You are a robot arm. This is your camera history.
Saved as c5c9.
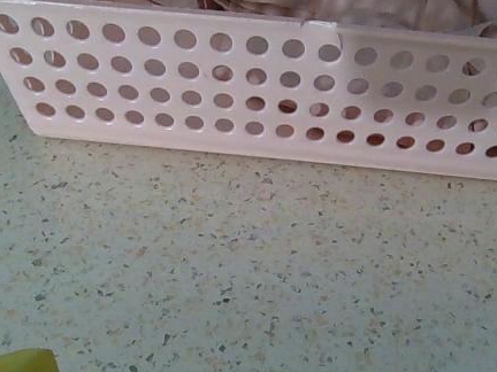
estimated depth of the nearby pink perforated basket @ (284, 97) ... 19.8 cm
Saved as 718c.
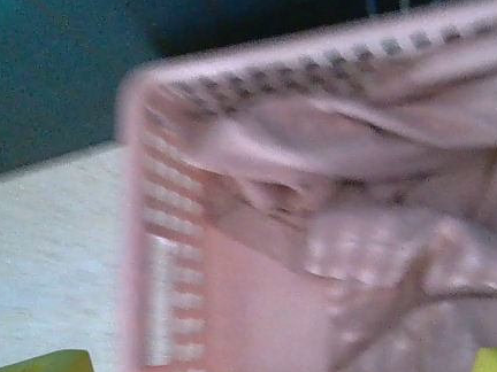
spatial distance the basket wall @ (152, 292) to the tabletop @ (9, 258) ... 18.7 cm
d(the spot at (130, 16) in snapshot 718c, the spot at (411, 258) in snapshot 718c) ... 18.9 cm
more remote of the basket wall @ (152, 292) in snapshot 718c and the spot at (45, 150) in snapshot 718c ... the spot at (45, 150) in snapshot 718c
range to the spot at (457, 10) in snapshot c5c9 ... 26.6 cm
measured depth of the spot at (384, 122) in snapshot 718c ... 22.8 cm
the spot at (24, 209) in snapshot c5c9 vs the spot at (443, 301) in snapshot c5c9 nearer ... the spot at (443, 301) in snapshot c5c9
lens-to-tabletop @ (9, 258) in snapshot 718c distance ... 36.2 cm
